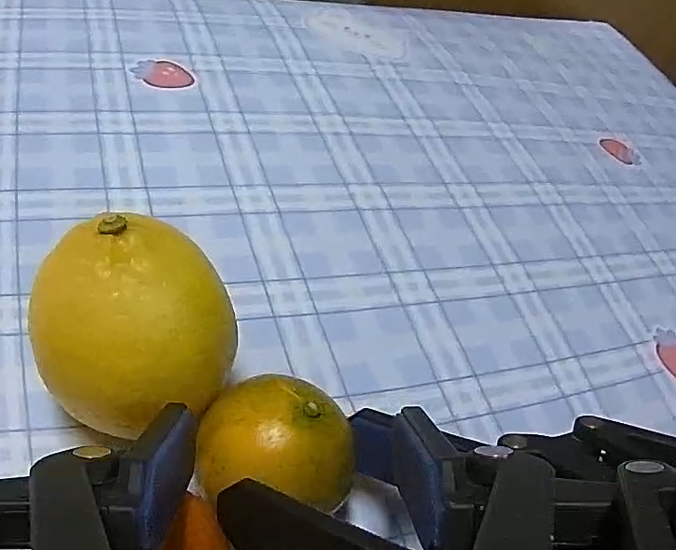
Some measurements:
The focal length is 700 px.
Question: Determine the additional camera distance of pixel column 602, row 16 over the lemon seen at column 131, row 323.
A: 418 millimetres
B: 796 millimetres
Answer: A

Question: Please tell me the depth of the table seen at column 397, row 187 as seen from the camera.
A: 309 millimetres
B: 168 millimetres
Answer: A

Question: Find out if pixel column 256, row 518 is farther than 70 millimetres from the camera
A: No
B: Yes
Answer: B

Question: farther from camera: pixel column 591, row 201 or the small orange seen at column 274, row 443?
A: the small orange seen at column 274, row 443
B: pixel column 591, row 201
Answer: B

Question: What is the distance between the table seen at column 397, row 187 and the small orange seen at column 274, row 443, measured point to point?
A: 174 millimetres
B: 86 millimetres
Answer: A

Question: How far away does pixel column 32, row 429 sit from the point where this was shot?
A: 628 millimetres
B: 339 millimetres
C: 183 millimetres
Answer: C

